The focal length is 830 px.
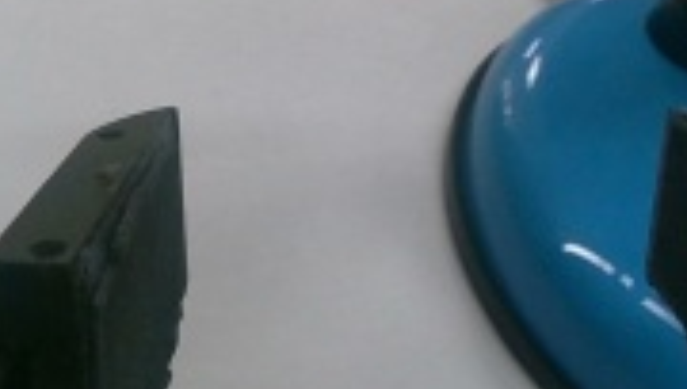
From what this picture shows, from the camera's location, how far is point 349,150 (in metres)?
0.188

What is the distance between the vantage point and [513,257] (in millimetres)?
162

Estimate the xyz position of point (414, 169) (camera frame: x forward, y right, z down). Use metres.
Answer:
(0.189, 0.016, -0.006)

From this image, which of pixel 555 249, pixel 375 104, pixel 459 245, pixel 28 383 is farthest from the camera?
pixel 375 104

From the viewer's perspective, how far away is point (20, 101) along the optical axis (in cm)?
17.6

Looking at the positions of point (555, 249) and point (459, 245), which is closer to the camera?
point (555, 249)

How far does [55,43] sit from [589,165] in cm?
12.1

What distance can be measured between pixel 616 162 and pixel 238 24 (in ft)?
0.318

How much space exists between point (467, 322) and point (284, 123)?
6.1 centimetres

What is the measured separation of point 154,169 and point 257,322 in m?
0.075

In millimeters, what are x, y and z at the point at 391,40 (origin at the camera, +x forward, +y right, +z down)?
(216, 13, -41)

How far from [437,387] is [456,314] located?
1.7 cm

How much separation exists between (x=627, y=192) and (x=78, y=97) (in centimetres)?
11.7

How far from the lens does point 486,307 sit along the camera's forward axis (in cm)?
16.9

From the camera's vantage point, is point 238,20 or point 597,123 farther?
point 238,20

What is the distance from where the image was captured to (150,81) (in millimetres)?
188

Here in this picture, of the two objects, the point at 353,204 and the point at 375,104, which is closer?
the point at 353,204

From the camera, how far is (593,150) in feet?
0.557

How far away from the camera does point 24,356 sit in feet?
0.223

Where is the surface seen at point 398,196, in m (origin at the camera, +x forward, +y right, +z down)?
(0.183, 0.012, 0.000)

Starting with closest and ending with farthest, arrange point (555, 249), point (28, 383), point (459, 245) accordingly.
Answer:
point (28, 383) → point (555, 249) → point (459, 245)

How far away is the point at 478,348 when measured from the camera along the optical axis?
163 mm

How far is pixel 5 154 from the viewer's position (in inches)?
6.54
